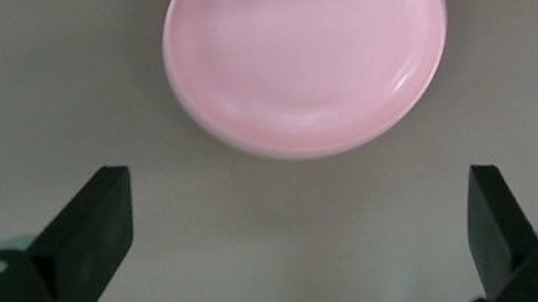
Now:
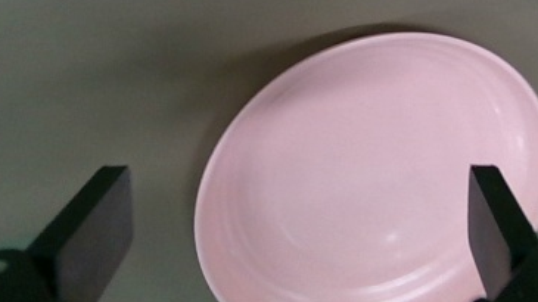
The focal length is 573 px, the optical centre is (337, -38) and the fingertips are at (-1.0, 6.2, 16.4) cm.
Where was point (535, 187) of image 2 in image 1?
[431, 41]
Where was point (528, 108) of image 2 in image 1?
out of view
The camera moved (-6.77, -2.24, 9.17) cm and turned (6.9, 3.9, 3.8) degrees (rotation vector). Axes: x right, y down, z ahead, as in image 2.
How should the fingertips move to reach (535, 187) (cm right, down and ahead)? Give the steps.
Match in image 1: (431, 41)
Lens distortion: small
Corrected for the turn = (431, 41) rotated by (-6.9, -3.9, -3.8) degrees = (400, 106)
Parallax in x = 400 - 535 = -135 px
Pixels from centre = 400 - 337 = 63 px
Depth = (focal length · move right - pixels from centre · move ahead) / parallax = (573 · (-6.77) - 63 · 9.17) / (-135) = (-3879.21 - 577.71) / (-135) = -4456.92 / (-135) = 33.0 cm
Right of the camera ≈ 11.5 cm
Down from the camera ≈ 13.1 cm
Offset = (right, down, depth) - fingertips = (11.5, 13.1, 33.0) - (-1.0, 6.2, 16.4) = (12.5, 6.9, 16.6) cm
Is that point where the fingertips would close? no
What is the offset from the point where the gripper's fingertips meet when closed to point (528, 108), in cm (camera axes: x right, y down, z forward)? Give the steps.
Match in image 1: out of view, so can't triangulate
Estimated depth ≈ 30.9 cm
Right of the camera = (x - centre x) · depth / focal length = (528 - 337) · 30.9 / 573 = 10.3 cm
Down from the camera = (y - centre y) · depth / focal length = (108 - (-38)) · 30.9 / 573 = 7.9 cm
Offset = (right, down, depth) - fingertips = (10.3, 7.9, 30.9) - (-1.0, 6.2, 16.4) = (11.3, 1.7, 14.5) cm
Is that point where the fingertips would close? no
